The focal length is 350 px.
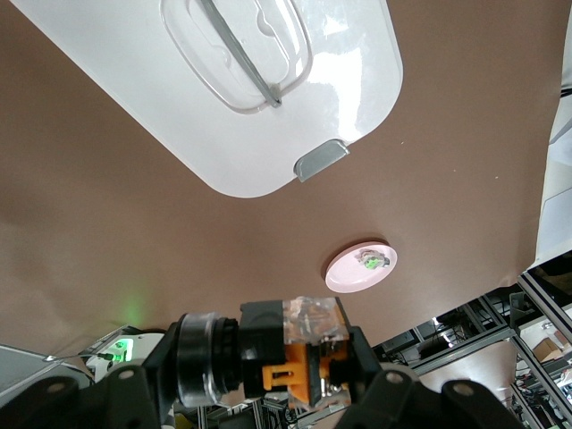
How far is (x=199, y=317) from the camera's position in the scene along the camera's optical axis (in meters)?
0.138

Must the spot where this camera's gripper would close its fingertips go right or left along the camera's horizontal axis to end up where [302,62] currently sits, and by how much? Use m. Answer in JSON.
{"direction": "right", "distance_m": 0.022}

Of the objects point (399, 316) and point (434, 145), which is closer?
point (434, 145)

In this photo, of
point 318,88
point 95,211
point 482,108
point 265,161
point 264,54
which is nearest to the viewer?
point 264,54

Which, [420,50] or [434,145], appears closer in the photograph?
[420,50]

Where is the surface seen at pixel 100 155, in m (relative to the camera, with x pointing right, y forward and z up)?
(-0.262, 0.478, 0.088)

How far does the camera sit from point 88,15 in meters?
0.243

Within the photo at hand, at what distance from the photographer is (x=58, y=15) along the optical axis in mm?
239

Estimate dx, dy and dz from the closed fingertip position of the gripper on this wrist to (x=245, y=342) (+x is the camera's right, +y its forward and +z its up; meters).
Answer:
(-0.005, -0.040, 0.018)

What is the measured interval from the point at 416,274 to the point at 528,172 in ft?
1.199

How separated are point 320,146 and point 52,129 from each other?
1.131 ft

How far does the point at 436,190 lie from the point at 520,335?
1417 millimetres

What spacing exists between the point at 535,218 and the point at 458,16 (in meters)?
0.662

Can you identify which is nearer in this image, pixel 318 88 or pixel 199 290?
pixel 318 88

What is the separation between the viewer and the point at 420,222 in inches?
30.69

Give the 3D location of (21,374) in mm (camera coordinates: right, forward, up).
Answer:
(-618, 793, -359)

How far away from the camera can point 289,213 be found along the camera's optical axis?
2.148 feet

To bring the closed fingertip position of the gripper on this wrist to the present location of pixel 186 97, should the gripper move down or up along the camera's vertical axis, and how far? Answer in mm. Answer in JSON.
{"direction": "up", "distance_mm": 167}

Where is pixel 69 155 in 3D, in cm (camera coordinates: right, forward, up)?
(-29.8, 46.7, 8.6)

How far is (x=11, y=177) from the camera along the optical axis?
46.9 centimetres

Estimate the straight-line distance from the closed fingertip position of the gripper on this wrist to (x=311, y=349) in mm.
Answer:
52

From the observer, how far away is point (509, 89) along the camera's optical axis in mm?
578

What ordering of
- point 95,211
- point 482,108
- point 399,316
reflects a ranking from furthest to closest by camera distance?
point 399,316, point 482,108, point 95,211

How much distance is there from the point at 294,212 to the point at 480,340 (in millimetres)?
1497

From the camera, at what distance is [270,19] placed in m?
0.275

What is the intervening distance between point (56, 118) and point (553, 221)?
3.741 feet

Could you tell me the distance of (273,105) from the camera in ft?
0.997
